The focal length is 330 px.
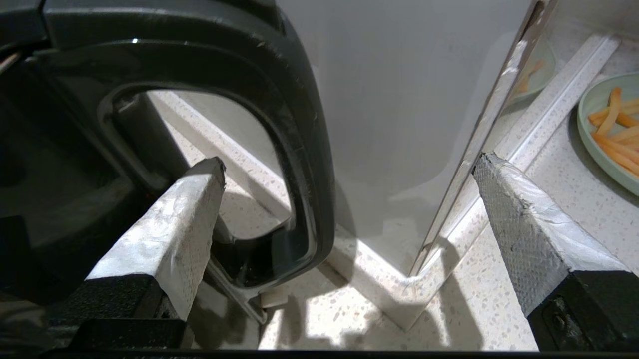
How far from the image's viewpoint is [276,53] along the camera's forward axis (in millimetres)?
75

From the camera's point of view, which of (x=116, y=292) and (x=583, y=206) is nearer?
(x=116, y=292)

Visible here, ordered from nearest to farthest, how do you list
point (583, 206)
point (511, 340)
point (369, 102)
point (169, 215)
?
1. point (169, 215)
2. point (369, 102)
3. point (511, 340)
4. point (583, 206)

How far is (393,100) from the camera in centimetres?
11.7

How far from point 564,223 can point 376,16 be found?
83 mm

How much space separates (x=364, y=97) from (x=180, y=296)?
3.71 inches

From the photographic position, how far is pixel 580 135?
31.4cm

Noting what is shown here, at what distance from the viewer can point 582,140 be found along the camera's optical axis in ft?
1.089

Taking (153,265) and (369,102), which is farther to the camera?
(369,102)

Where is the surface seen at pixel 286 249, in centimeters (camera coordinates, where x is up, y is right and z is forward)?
(-3.2, -1.7, 16.4)

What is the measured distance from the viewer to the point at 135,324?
6.9 cm

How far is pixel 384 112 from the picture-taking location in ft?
0.409

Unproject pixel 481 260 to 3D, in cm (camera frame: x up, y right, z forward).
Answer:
(-6.1, 13.1, 26.2)

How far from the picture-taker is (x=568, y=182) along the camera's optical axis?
30.5cm

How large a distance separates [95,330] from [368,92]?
10.9cm

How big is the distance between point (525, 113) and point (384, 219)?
0.768 ft

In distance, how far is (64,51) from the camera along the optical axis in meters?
0.069

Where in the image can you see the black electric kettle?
[44,164]
